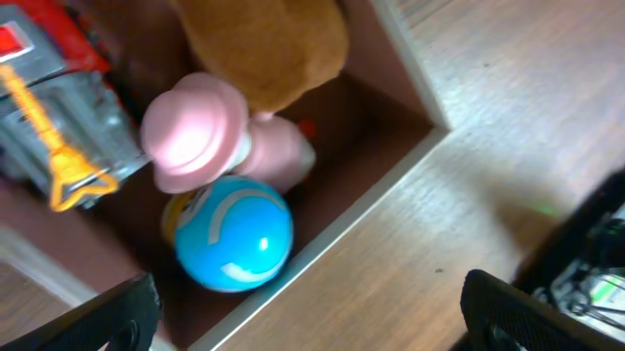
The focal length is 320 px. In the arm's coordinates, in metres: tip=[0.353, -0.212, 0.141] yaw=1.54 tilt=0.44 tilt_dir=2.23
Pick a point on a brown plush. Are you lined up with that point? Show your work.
Brown plush: at (270, 43)
Going straight down, the gripper lands at: (268, 225)
Error right in the picture ≈ 0.005 m
Error up in the picture ≈ 0.085 m
Picture right, in the arm's axes = (cos(yaw), sin(yaw)) = (cos(1.54), sin(1.54)) = (0.031, 1.000)
Picture up, in the arm's axes = (-sin(yaw), cos(yaw)) = (-1.000, 0.031)
Move = error right × picture right + error up × picture up = 0.005 × (0.031, 1.000) + 0.085 × (-1.000, 0.031) = (-0.085, 0.008) m
New position = tip + move = (0.353, -0.212) + (-0.085, 0.008) = (0.268, -0.204) m
Distance to move = √((-0.085)² + 0.008²) = 0.085 m
Lined up (within 0.02 m)? 0.085 ≥ 0.02, so no
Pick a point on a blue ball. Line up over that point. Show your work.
Blue ball: at (235, 225)
Going straight down, the gripper lands at: (268, 225)
Error right in the picture ≈ -0.015 m
Error up in the picture ≈ 0.002 m
Picture right, in the arm's axes = (cos(yaw), sin(yaw)) = (cos(1.54), sin(1.54)) = (0.031, 1.000)
Picture up, in the arm's axes = (-sin(yaw), cos(yaw)) = (-1.000, 0.031)
Move = error right × picture right + error up × picture up = -0.015 × (0.031, 1.000) + 0.002 × (-1.000, 0.031) = (-0.002, -0.015) m
New position = tip + move = (0.353, -0.212) + (-0.002, -0.015) = (0.351, -0.227) m
Distance to move = √((-0.002)² + (-0.015)²) = 0.015 m
Lined up before moving (within 0.02 m)? 0.015 < 0.02, so yes
